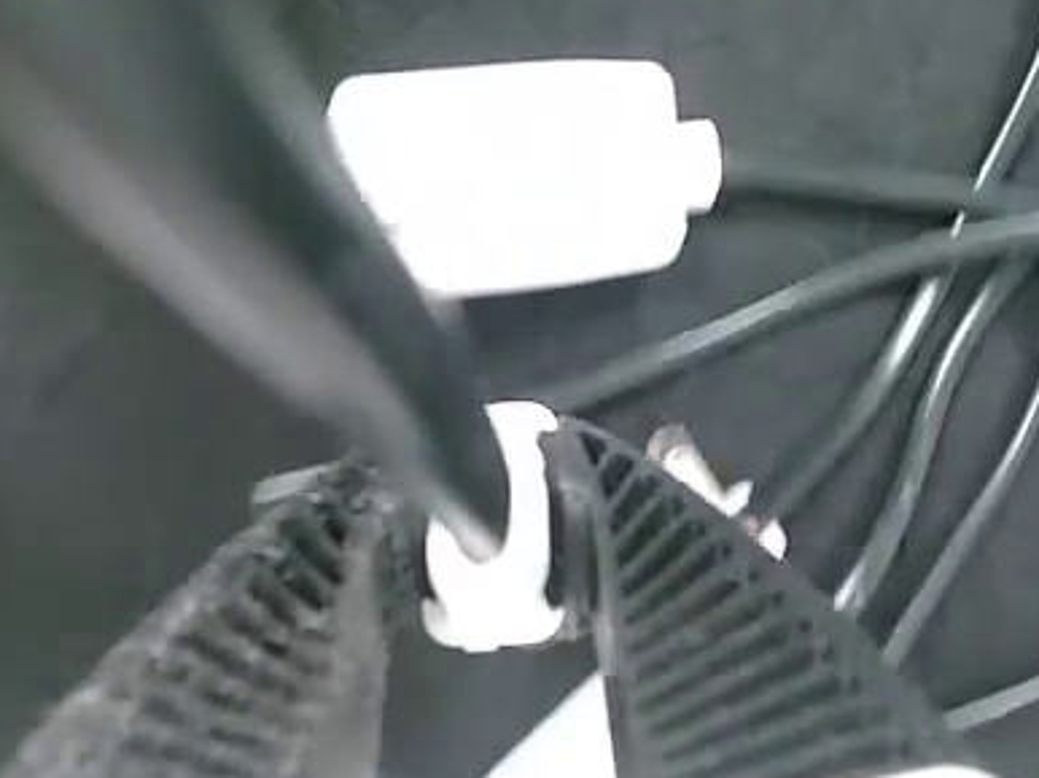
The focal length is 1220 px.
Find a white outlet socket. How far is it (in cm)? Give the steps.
Position in the image: (526, 173)
Opposite edges: (520, 64), (538, 289)
Size in the image = sqrt((538 - 520)**2 + (289 - 64)**2) = 226 px
True size ~ 3.3 cm
Distance from the camera = focal length * true size / size in the image = 1220 * 3.3 / 226 = 17.8 cm
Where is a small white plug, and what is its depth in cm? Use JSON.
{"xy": [491, 569], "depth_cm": 12.0}
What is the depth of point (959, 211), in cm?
20.0
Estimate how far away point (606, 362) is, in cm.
19.1
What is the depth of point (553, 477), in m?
0.123
